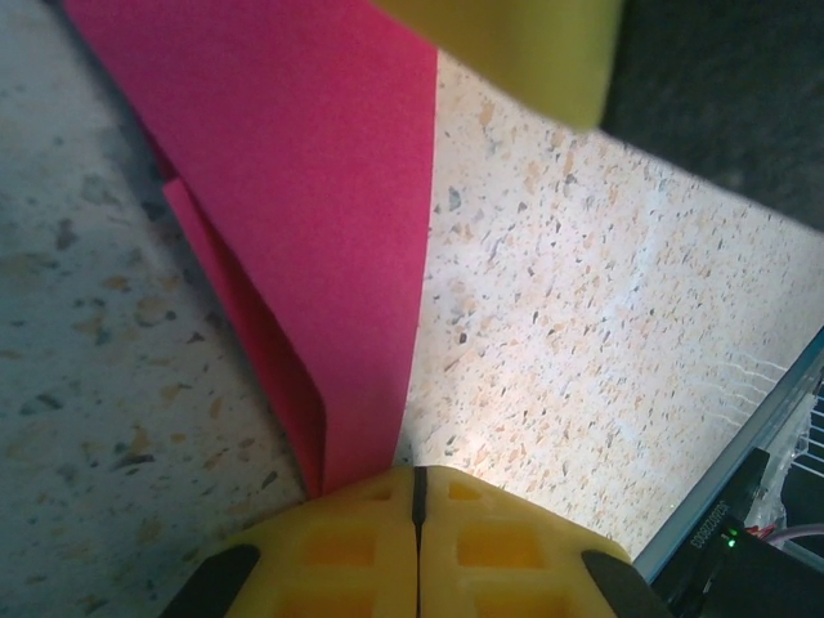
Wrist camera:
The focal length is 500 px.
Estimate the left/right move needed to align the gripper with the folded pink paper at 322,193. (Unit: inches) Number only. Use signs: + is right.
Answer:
-0.5
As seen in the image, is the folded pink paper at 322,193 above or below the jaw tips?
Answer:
above
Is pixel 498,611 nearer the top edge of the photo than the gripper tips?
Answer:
no
